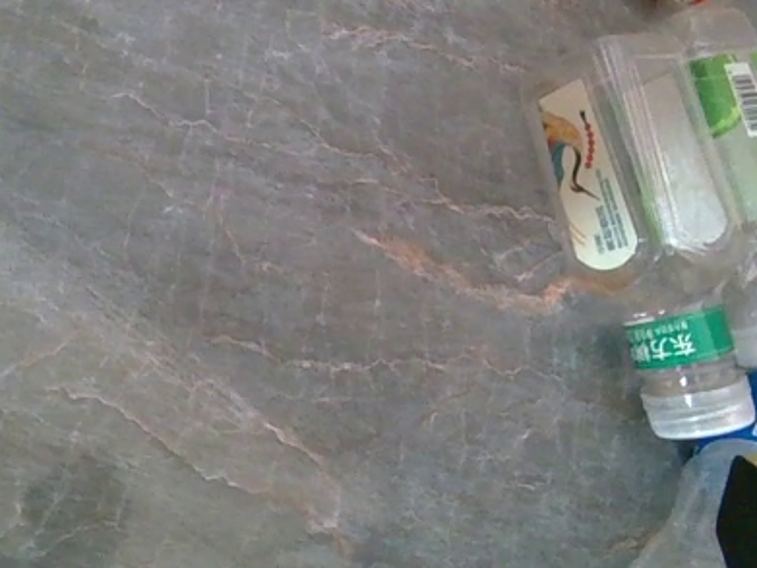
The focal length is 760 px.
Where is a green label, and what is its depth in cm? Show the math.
Position in the image: (678, 340)
Edges: (631, 350), (729, 330)
Size in pixels = √((729 − 631)² + (350 − 330)²) = 100 px
Real size ≈ 3.8 cm
Depth = focal length × real size ÷ size in pixels = 760 × 3.8 ÷ 100 = 28.9 cm
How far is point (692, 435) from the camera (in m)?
0.296
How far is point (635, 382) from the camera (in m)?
0.337
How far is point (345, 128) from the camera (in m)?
0.297
